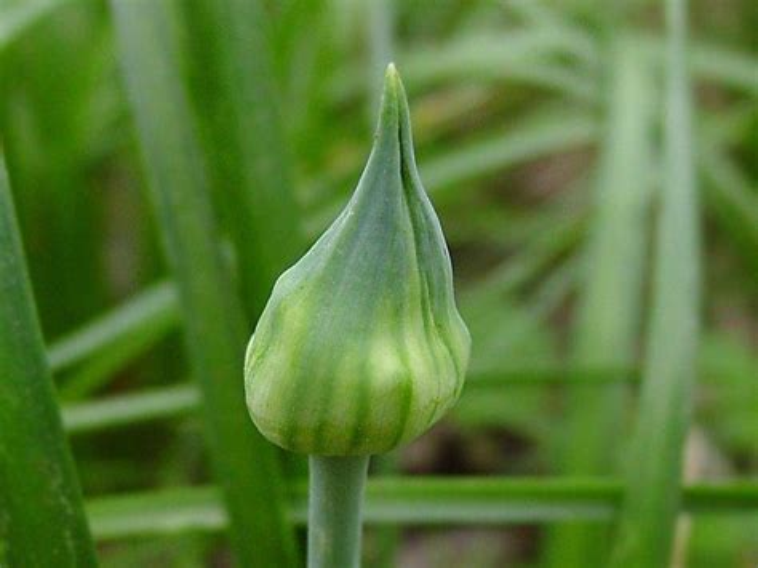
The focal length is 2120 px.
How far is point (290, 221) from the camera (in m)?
0.203
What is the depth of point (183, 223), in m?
0.193
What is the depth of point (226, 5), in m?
0.199
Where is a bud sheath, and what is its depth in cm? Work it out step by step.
Pixel: (363, 316)
Edge pixels: (325, 453), (395, 72)
Span in the image = sqrt((395 - 325)**2 + (453 - 72)**2) = 387 px
Physical span ~ 2.6 cm
Distance = focal length * physical span / span in the image = 2120 * 2.6 / 387 = 14.2 cm
